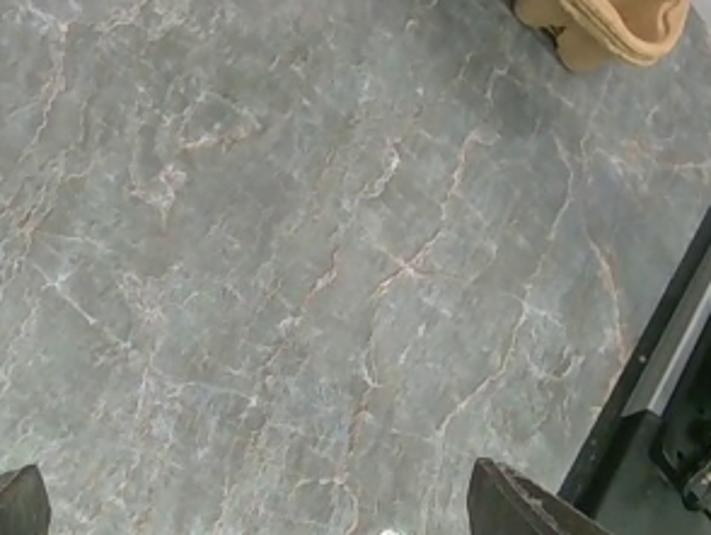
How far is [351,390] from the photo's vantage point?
1.436 ft

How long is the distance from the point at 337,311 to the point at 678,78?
388 mm

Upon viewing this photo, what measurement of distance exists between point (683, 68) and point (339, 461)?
45.1cm

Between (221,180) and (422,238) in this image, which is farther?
(422,238)

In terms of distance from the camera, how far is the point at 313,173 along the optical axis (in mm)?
472

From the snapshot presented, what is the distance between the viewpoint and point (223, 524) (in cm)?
37.4

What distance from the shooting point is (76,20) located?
0.421 m

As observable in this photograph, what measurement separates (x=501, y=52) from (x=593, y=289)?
154 millimetres

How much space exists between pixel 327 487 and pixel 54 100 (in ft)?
0.666

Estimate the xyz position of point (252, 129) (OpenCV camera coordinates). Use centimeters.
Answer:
(-5.0, -6.5, 45.9)

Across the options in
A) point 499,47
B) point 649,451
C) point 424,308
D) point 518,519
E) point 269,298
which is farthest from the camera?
point 499,47

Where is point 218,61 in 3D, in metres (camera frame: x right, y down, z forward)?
(-0.066, -0.098, 0.462)

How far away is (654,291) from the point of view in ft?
1.992

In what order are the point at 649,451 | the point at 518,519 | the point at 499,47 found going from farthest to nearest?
the point at 499,47, the point at 649,451, the point at 518,519

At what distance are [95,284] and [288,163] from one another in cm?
12.6

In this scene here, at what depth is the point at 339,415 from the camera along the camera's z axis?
1.403ft

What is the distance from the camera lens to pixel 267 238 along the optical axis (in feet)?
1.444

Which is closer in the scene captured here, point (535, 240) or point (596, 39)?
point (535, 240)

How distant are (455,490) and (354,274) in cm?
11.4

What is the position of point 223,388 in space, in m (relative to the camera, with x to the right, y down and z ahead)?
(-0.056, 0.051, 0.397)

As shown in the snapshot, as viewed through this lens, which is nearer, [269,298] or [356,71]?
[269,298]

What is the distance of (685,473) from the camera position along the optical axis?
547 millimetres

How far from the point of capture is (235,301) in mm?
417
